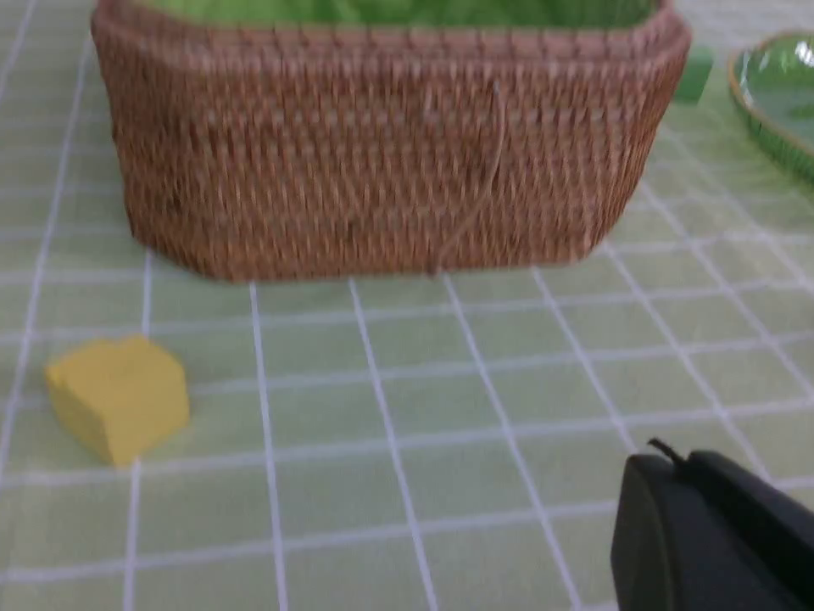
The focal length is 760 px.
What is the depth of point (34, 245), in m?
0.375
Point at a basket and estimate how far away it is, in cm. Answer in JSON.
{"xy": [342, 151], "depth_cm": 32.5}
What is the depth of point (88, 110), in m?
0.479
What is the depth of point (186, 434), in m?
0.294
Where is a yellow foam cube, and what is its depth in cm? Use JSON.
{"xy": [117, 383], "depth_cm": 26.7}
